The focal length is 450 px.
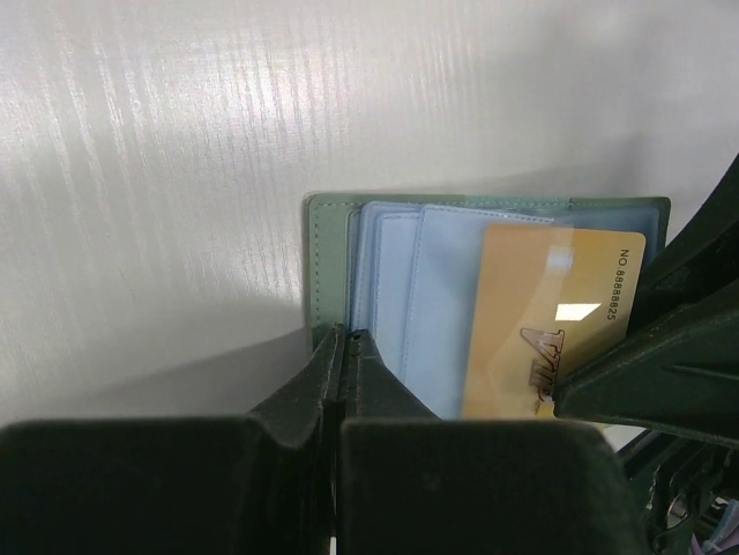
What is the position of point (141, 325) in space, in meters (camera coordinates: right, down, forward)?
(-0.062, 0.011, 0.120)

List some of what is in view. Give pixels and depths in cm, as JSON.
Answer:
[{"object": "tan-gold credit card", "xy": [557, 312], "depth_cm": 15.3}]

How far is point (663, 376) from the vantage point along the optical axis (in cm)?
14.0

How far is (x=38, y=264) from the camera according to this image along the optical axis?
10.5 cm

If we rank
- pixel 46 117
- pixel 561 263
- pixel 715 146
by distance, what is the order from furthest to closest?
pixel 715 146 → pixel 561 263 → pixel 46 117

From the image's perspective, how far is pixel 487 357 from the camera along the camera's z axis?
0.162 meters

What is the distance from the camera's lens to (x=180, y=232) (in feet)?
0.397

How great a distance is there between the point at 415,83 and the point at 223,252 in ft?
0.278

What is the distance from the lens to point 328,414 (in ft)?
0.261

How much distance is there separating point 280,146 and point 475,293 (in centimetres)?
8.1

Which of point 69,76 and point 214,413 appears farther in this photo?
point 214,413

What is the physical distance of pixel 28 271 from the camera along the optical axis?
0.343ft

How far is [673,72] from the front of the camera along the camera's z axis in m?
0.235

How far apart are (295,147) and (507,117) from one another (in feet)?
0.299

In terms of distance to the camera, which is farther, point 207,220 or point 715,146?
point 715,146

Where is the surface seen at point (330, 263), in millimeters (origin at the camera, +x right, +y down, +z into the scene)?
(-13, -6, 143)

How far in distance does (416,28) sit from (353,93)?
3.3 centimetres

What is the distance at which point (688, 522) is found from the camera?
352 mm
